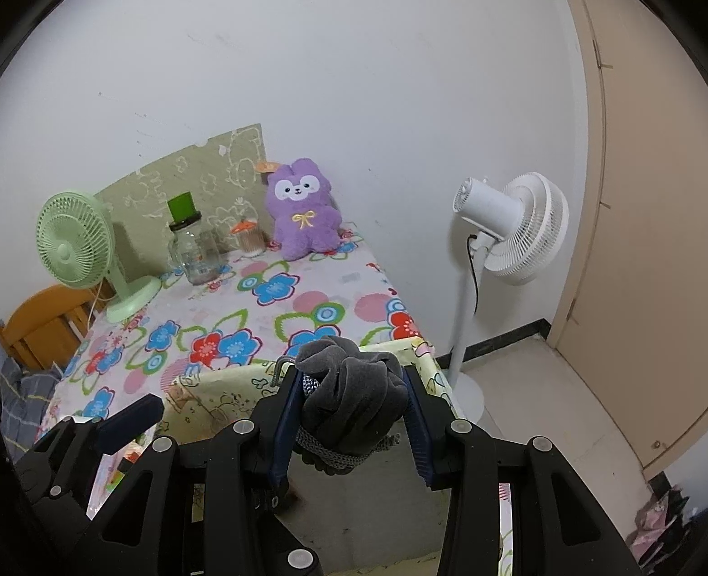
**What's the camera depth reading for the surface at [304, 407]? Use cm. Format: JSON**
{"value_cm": 10.0}

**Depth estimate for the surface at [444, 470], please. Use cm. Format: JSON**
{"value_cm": 6.1}

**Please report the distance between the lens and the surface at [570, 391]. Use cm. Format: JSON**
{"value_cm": 86.6}

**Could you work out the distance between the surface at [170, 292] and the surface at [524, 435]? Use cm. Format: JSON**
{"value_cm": 119.2}

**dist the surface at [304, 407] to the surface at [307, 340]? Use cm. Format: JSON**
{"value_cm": 24.6}

